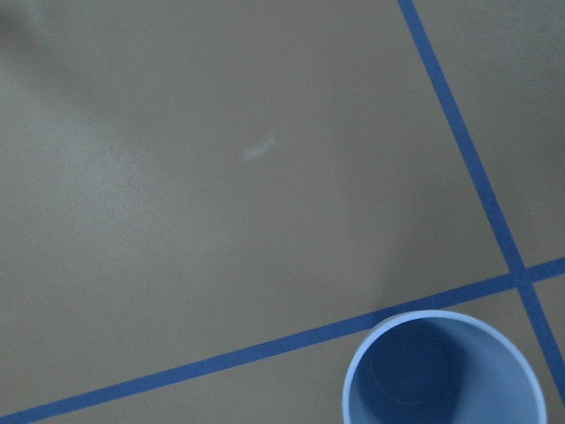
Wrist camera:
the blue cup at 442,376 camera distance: 260 millimetres.
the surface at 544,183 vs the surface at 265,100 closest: The surface at 544,183.
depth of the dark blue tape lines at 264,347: 283 millimetres.
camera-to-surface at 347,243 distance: 286 millimetres.
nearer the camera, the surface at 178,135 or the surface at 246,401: The surface at 246,401.
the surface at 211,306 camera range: 294 millimetres.
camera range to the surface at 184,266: 302 millimetres.
